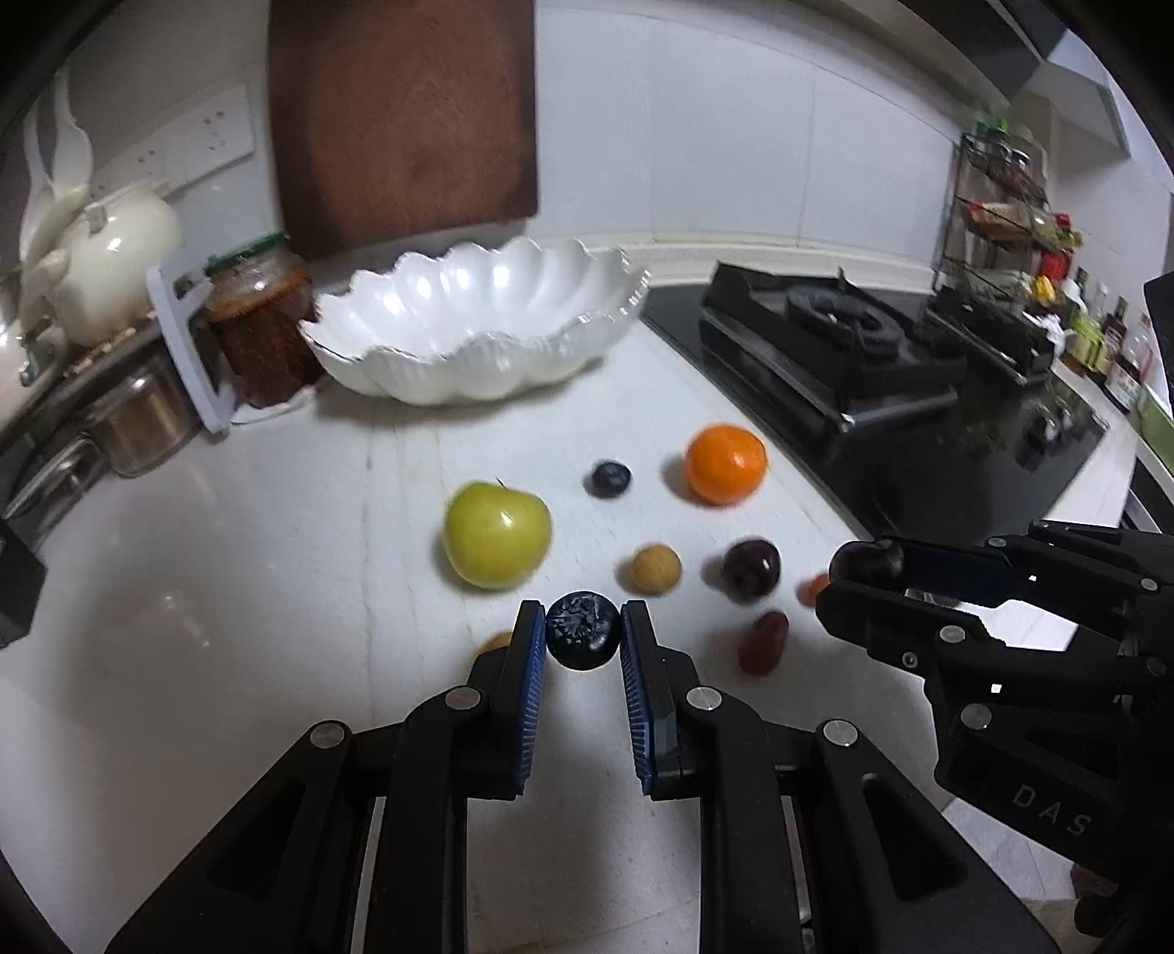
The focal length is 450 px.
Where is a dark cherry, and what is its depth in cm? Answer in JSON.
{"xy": [751, 569], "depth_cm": 18.4}
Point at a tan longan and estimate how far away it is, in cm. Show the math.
Position in the image: (646, 569)
Edge pixels: (632, 586), (676, 553)
Size in pixels = √((676 − 632)² + (586 − 553)²) = 55 px
Physical size ≈ 2.4 cm
Depth = focal length × physical size ÷ size in pixels = 450 × 2.4 ÷ 55 = 19.6 cm
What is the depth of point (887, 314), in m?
0.367
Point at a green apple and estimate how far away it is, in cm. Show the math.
Position in the image: (497, 533)
Edge pixels: (444, 520), (546, 555)
Size in pixels = √((546 − 444)² + (555 − 520)²) = 108 px
Physical size ≈ 4.5 cm
Depth = focal length × physical size ÷ size in pixels = 450 × 4.5 ÷ 108 = 18.8 cm
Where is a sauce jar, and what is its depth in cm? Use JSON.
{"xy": [259, 330], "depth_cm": 27.4}
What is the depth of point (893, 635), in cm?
9.3
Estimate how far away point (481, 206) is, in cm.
37.9
